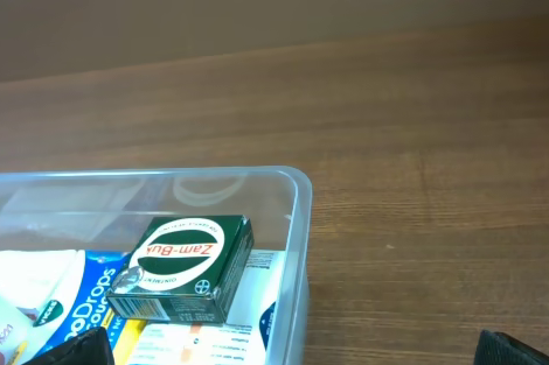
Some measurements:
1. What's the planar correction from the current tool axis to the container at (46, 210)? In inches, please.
left 6.9 in, down 1.4 in
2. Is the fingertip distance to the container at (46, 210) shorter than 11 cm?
no
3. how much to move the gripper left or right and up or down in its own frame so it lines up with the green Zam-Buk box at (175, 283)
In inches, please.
left 2.6 in, down 1.8 in
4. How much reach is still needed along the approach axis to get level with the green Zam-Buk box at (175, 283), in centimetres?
about 9.0 cm
